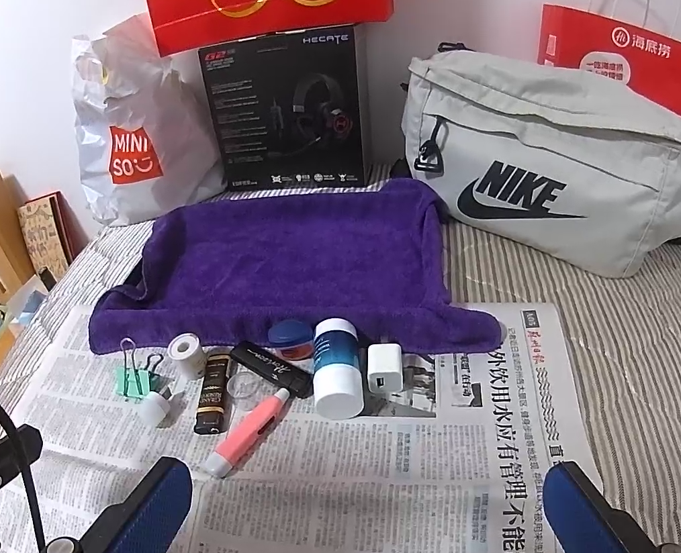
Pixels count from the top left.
Estimate the camera's range to the point at (x=83, y=415). -> Roughly 318 mm
Estimate the camera's range to the point at (x=364, y=430). -> Roughly 283 mm
Estimate the camera's range to the point at (x=158, y=146). -> Roughly 493 mm
Estimate the camera's range to the point at (x=553, y=366). -> Roughly 298 mm
Estimate the camera's range to the point at (x=93, y=56). -> Roughly 378 mm
Estimate the camera's range to the point at (x=63, y=437). -> Roughly 299 mm
How far into the scene is the point at (x=418, y=401), counting from the camera? -> Roughly 297 mm
